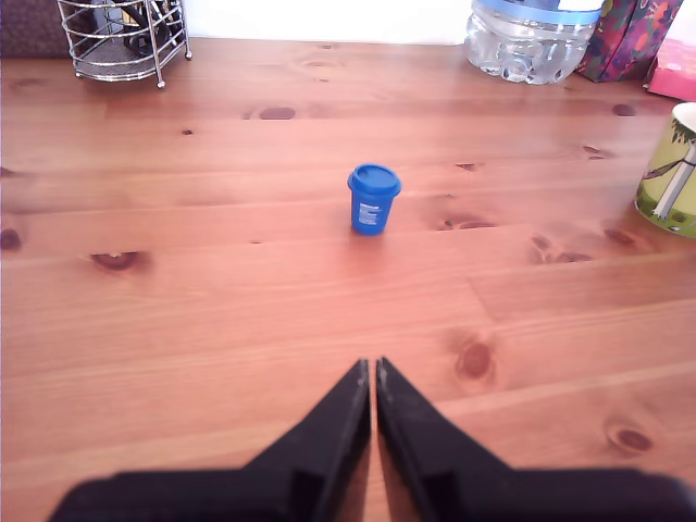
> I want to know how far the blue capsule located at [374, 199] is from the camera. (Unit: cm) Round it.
32 centimetres
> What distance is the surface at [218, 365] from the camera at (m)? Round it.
0.26 metres
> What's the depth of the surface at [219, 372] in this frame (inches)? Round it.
10 inches
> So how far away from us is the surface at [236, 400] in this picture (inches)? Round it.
9 inches
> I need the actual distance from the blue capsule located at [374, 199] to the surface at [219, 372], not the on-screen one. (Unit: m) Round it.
0.15 metres
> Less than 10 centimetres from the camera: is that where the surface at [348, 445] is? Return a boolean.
true
